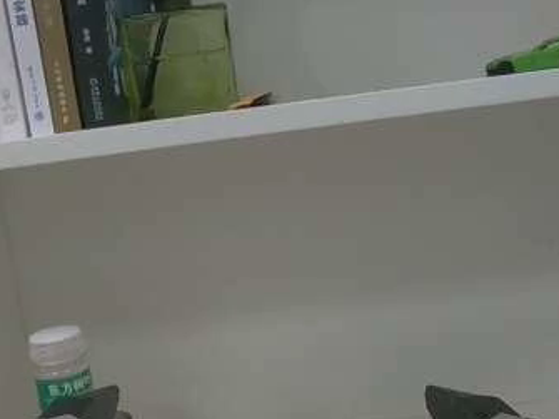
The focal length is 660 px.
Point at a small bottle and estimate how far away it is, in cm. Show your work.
Location: (57, 348)
Endpoints: (36, 371), (86, 361)
Apparent size = sqrt((86 - 36)^2 + (371 - 361)^2) = 51 px
Physical size ≈ 3.7 cm
Distance from the camera = focal length * physical size / apparent size = 660 * 3.7 / 51 = 47.9 cm
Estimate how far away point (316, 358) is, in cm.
70.7
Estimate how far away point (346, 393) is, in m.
0.71
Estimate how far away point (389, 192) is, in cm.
67.7
